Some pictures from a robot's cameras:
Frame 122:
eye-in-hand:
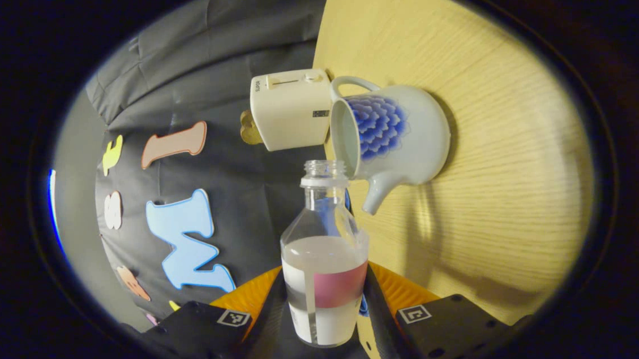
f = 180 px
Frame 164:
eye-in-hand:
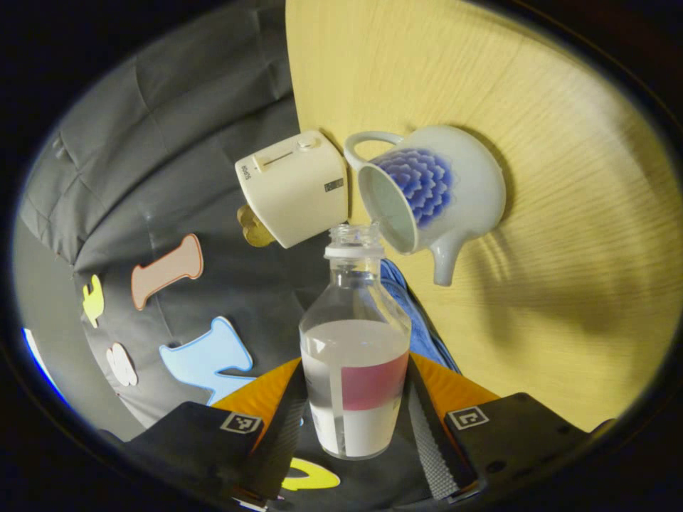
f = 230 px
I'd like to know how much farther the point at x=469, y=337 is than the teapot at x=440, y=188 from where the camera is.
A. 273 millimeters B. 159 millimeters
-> B
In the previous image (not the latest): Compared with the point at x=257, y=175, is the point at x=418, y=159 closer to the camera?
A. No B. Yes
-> B
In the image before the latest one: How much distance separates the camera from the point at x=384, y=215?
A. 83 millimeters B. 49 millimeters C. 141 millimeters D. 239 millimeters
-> D
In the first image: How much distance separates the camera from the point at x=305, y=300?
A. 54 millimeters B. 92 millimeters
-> B
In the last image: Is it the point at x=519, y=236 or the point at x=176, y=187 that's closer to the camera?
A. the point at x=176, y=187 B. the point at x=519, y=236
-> B
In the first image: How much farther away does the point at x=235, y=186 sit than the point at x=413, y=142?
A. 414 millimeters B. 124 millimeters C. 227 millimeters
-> A
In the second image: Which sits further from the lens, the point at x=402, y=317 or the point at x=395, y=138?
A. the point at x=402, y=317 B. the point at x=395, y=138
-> B
